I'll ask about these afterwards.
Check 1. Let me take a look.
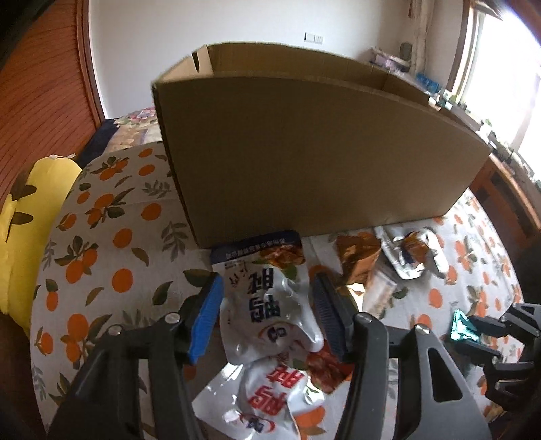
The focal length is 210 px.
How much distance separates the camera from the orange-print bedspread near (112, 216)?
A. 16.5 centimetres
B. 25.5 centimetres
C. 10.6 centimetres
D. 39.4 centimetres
A
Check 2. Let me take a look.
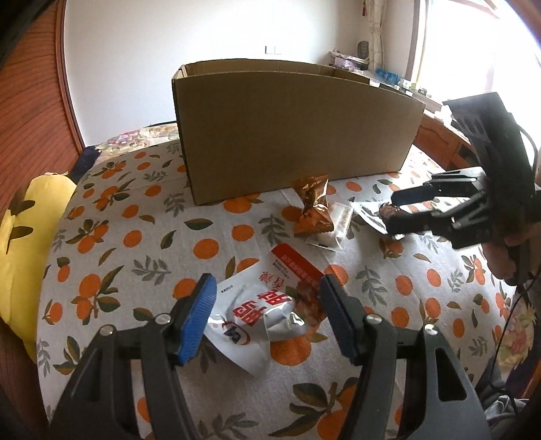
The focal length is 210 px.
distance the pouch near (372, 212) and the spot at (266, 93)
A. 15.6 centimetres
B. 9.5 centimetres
A
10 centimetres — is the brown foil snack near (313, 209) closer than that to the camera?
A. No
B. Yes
A
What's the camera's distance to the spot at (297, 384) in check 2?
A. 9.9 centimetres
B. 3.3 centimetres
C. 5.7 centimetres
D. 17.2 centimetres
A
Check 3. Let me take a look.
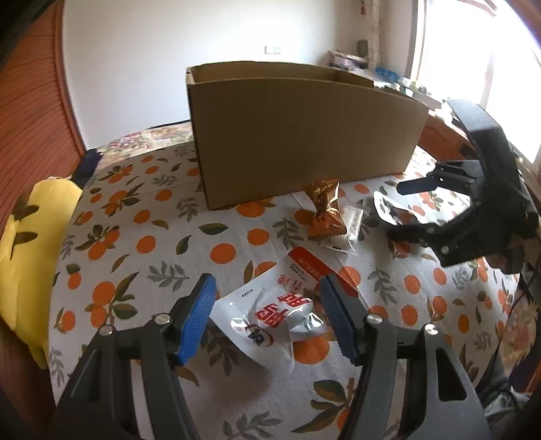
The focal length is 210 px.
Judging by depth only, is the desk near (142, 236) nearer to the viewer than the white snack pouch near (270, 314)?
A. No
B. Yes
A
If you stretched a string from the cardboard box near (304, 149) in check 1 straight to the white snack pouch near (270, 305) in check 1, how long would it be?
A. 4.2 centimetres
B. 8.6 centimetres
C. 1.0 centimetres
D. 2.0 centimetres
B
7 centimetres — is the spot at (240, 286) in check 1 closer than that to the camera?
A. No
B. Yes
A
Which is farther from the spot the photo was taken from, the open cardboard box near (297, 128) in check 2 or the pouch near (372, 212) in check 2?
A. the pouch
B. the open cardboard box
A
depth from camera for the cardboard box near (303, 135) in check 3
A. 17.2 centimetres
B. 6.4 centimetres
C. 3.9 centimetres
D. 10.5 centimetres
A
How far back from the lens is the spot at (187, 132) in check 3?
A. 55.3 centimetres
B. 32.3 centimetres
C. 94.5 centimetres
C
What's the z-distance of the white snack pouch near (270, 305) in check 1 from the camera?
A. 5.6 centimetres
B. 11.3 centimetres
B
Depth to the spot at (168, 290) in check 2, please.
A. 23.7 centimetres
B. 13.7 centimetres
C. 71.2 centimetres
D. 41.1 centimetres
B
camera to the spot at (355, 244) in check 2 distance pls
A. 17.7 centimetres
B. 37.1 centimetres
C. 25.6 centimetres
A
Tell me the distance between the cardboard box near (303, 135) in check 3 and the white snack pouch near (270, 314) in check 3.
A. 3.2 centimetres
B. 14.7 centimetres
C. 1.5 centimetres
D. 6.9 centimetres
B
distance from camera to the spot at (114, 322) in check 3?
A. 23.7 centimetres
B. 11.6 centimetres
B
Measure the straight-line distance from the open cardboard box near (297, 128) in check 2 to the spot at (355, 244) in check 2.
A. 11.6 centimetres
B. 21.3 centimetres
A
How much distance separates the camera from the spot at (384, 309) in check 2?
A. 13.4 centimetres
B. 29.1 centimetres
A
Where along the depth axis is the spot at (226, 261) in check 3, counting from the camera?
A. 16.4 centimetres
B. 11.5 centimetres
A
